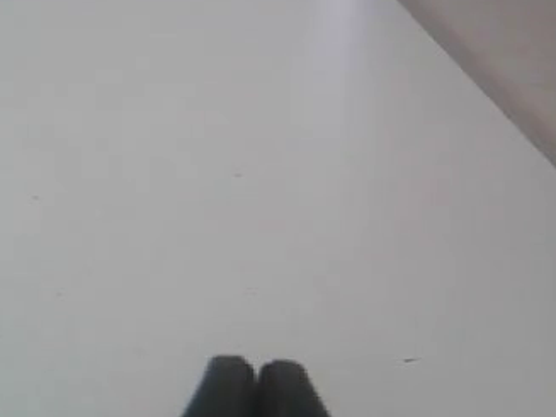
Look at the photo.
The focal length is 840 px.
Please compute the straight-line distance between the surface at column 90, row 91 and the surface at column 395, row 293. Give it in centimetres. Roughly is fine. That's roughly 24 centimeters.
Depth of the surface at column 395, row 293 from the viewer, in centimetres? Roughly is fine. 35 centimeters.
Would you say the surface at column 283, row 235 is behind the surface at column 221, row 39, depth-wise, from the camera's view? No
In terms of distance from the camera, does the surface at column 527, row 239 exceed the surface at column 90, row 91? No
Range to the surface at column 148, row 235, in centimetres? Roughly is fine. The camera is 39 centimeters from the surface at column 148, row 235.
